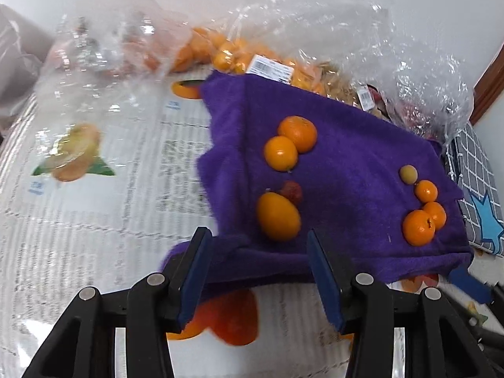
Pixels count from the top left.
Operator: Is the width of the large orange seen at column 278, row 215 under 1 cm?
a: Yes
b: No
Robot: b
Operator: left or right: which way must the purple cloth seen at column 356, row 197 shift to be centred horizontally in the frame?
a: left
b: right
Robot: a
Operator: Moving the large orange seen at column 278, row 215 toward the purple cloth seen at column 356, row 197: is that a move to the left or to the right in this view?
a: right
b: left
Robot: a
